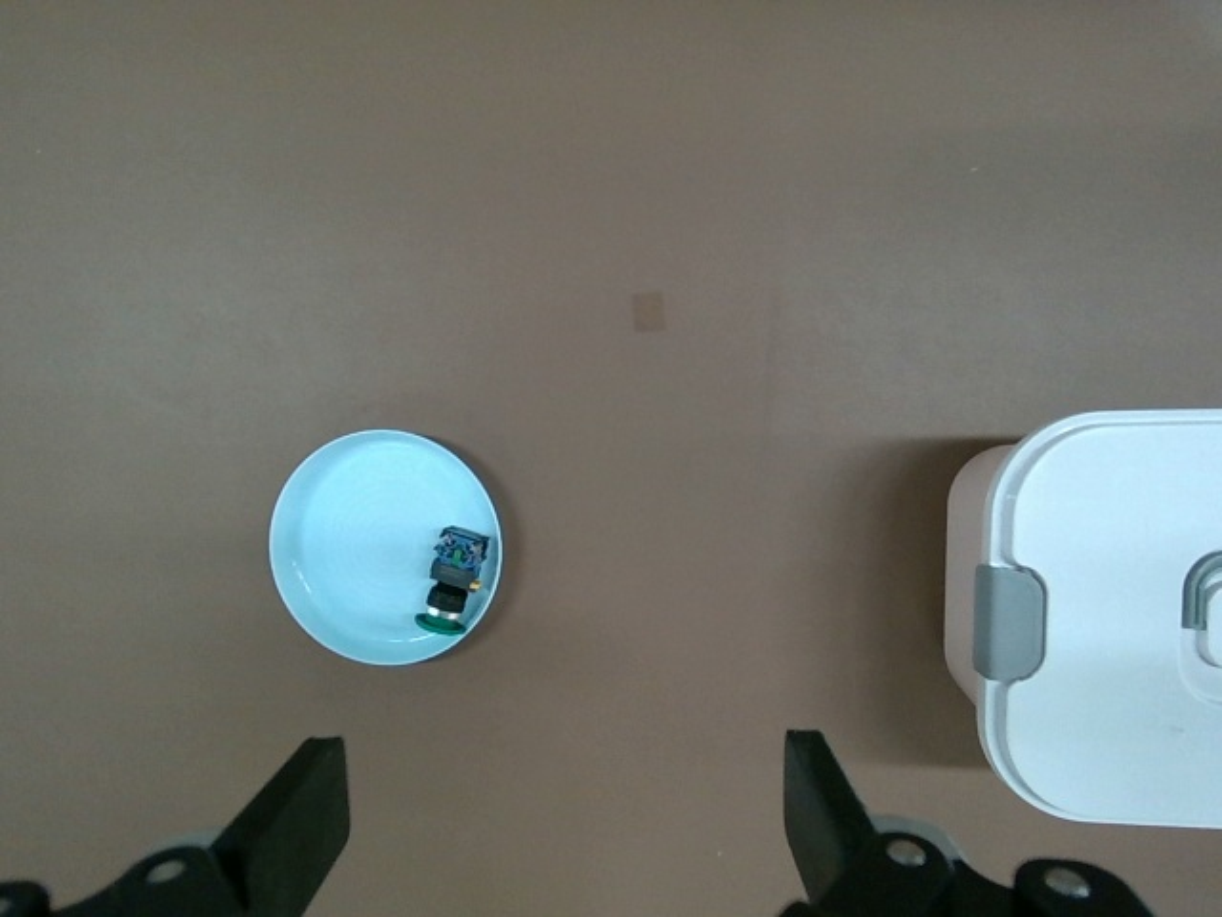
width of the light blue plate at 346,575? roughly 18.4 cm
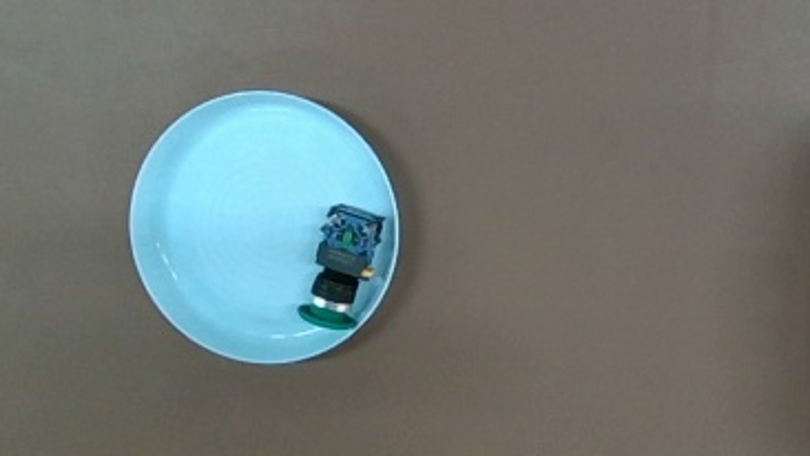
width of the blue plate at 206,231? roughly 18.4 cm
